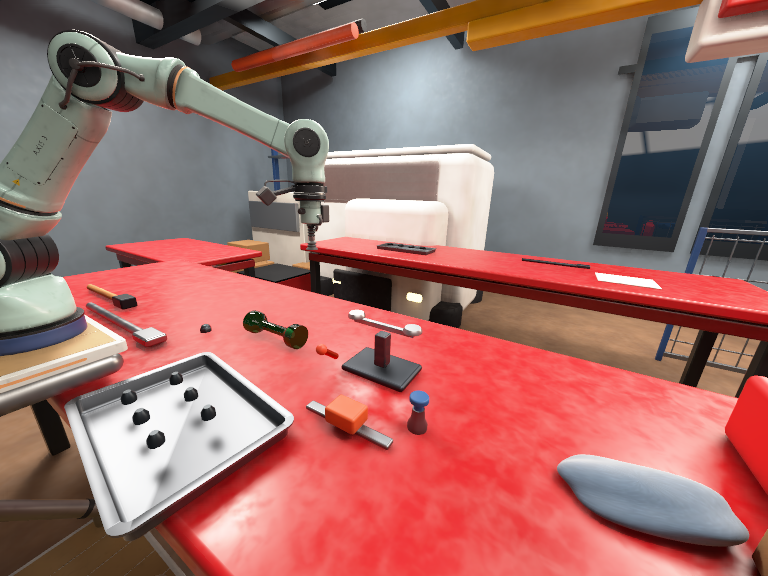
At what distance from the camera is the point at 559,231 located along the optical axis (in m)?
3.656

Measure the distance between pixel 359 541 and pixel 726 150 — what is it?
4.370 meters

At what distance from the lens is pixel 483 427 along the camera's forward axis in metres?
0.582

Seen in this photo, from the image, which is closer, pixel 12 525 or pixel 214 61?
pixel 12 525

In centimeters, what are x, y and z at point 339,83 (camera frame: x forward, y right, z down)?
(469.2, -71.2, -327.1)

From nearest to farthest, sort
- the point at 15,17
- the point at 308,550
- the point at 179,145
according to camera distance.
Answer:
the point at 308,550 → the point at 15,17 → the point at 179,145

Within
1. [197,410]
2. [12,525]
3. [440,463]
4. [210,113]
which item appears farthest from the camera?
[12,525]

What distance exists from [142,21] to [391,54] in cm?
290.6

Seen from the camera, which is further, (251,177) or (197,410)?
(251,177)

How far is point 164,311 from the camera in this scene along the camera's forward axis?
3.564ft

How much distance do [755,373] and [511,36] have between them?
8.961 ft

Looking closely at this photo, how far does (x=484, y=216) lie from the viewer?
337.0cm

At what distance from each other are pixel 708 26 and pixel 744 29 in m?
0.170

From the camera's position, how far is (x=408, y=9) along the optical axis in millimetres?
3642

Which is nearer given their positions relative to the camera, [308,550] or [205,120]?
[308,550]

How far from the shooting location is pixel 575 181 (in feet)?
11.324

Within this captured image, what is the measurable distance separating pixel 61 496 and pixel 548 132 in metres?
4.856

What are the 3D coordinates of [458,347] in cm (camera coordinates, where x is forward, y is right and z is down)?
(88.9, 22.6, 18.0)

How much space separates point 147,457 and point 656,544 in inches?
30.27

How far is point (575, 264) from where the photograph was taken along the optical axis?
78.60 inches

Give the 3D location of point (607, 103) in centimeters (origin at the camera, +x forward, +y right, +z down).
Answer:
(314.6, 239.7, -197.9)

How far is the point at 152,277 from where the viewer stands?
1.496 metres

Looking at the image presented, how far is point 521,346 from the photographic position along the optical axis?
35.70 inches
